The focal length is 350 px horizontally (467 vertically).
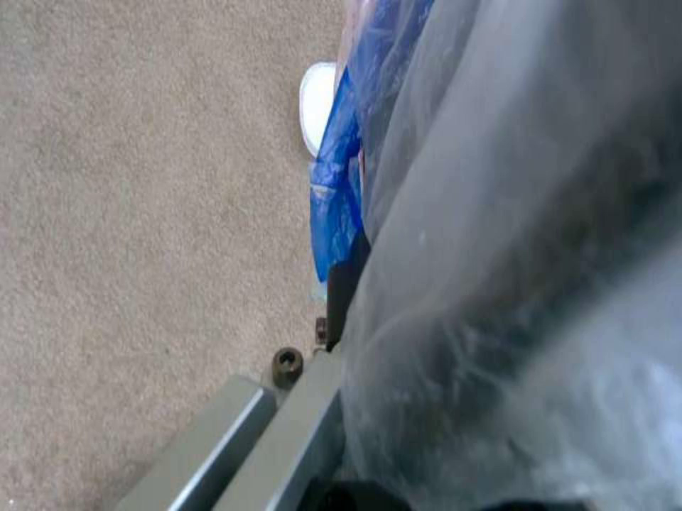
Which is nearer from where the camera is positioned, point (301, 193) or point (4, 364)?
point (4, 364)

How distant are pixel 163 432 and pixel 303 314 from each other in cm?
19.2

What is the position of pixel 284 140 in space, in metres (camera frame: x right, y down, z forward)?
(-0.067, -0.104, 0.418)

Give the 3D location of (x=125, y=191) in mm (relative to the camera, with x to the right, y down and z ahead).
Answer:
(-211, -48, 337)

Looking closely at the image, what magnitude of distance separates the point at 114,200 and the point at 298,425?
0.338 metres

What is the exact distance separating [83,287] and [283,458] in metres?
0.350

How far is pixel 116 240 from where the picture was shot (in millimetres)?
339

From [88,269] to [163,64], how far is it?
0.546ft

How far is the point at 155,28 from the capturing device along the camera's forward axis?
1.081 ft

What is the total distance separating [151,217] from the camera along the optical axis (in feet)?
1.172

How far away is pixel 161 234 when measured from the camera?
0.366 m

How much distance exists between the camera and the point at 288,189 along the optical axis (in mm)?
428

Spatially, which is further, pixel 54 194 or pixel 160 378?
pixel 160 378

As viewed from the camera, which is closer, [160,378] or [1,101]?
[1,101]

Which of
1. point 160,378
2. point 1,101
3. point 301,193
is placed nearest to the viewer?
point 1,101

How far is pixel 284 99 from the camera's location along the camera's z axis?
41.0 centimetres

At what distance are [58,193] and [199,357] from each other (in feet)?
0.613

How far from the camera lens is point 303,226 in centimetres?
44.4

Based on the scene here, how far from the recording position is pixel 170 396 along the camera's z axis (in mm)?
387

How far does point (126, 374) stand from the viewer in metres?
0.360

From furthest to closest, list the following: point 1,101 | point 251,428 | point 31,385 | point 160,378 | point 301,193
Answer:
point 301,193
point 160,378
point 31,385
point 1,101
point 251,428

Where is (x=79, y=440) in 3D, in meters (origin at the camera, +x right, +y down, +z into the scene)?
(-0.262, 0.140, 0.344)

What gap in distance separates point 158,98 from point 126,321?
6.84 inches
